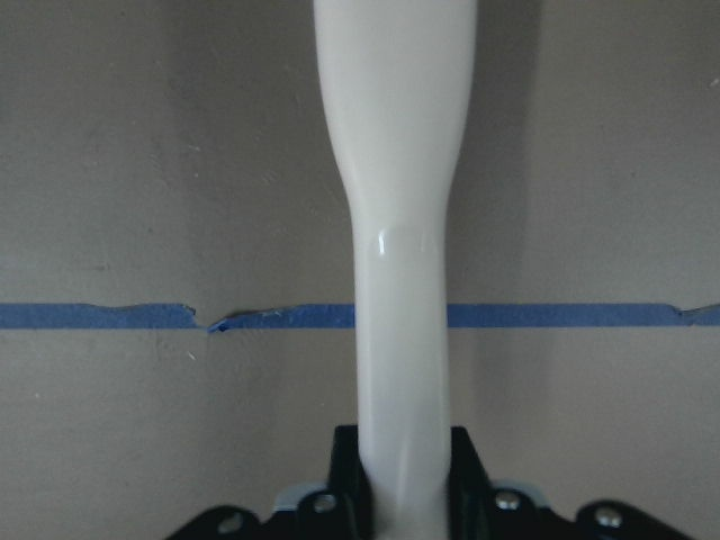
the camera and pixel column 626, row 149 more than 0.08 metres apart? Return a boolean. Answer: True
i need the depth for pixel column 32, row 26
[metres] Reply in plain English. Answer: From the lens, pixel column 32, row 26 is about 0.166 metres away.
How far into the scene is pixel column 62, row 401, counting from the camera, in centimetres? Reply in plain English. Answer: Relative to the camera, pixel column 62, row 401 sits at a depth of 20.1 centimetres.
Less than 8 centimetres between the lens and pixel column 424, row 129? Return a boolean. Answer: False
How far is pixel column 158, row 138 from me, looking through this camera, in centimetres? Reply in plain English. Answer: The range from the camera to pixel column 158, row 138 is 17.8 centimetres.
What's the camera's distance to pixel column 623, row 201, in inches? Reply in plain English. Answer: Pixel column 623, row 201 sits 7.7 inches from the camera.
